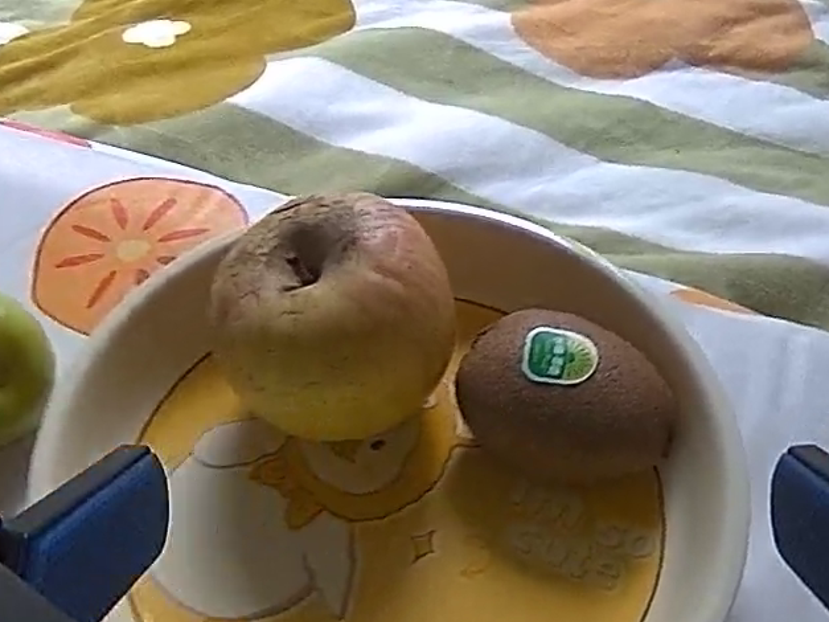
If the camera image were flipped horizontally, on which side of the kiwi would the apple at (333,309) appear, right or left?

right

If each half of the frame held a separate inventory, which half's inventory, left or right, would be missing the kiwi?

left

